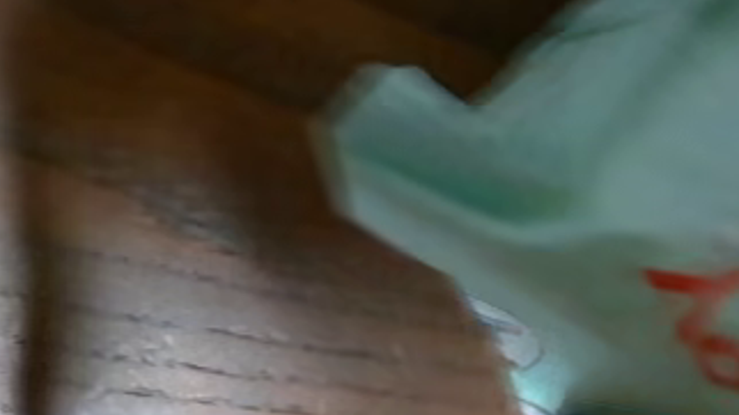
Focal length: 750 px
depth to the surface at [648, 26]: 0.085 meters
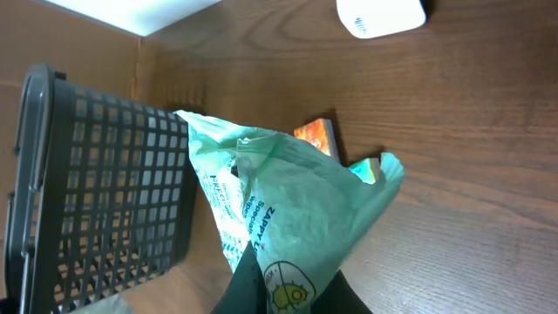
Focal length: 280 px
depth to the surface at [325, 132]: 0.369 meters
